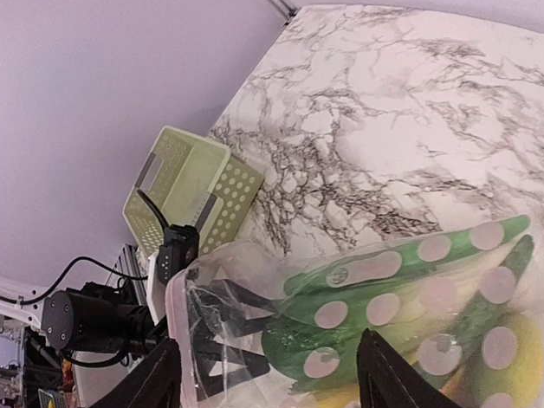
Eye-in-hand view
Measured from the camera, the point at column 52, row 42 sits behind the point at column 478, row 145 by 17.5 cm.
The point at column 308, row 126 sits 41.9 cm from the camera.
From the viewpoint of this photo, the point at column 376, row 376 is 7.7 cm away.
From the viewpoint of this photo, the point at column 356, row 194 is 32.9 cm away.
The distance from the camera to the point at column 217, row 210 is 40.2 cm.
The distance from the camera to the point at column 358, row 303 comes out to 21.1 cm.
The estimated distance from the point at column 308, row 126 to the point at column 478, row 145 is 23.8 cm.
